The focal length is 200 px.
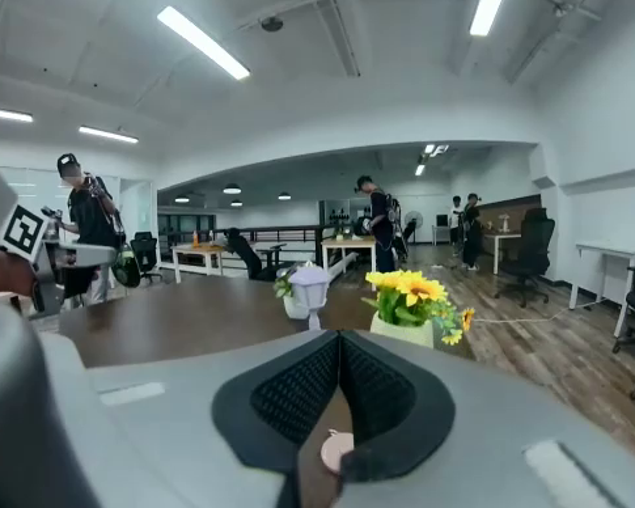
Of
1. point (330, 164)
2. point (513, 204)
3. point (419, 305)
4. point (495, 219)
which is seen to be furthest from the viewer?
point (330, 164)

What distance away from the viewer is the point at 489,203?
3.431m

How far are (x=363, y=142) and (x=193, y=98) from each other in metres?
3.430

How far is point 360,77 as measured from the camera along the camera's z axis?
7.301 ft

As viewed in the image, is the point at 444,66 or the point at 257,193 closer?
the point at 444,66

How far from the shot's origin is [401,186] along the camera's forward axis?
4915 millimetres

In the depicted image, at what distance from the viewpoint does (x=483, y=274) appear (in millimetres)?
2815

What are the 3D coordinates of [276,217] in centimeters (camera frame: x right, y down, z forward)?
(-120.4, -104.3, 569.3)

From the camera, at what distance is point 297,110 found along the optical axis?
2.681 metres

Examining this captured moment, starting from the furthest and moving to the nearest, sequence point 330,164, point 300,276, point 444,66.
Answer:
point 330,164
point 444,66
point 300,276

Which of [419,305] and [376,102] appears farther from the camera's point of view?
[376,102]

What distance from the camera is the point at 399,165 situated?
4.795 metres

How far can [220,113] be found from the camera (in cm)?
318.6

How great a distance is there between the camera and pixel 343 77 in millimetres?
2310

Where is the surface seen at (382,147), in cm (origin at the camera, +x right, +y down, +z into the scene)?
(91.5, -151.9, 244.2)

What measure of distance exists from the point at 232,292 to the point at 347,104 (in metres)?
2.962

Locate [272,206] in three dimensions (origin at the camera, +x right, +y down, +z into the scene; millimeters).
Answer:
(-1322, -1381, 5621)

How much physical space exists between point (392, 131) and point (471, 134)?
111.4 centimetres

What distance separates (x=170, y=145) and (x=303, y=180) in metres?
3.582

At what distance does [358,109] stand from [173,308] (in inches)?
120.88

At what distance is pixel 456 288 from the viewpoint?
2450 mm

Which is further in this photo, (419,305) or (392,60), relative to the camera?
(392,60)

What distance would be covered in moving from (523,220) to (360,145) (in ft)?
8.149
